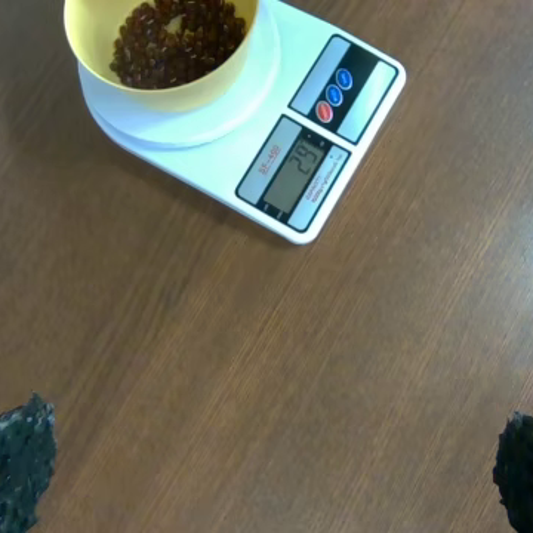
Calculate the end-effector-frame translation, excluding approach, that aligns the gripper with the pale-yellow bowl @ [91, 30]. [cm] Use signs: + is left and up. [+12.3, +7.4]
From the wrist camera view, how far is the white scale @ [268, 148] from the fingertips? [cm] 26.3
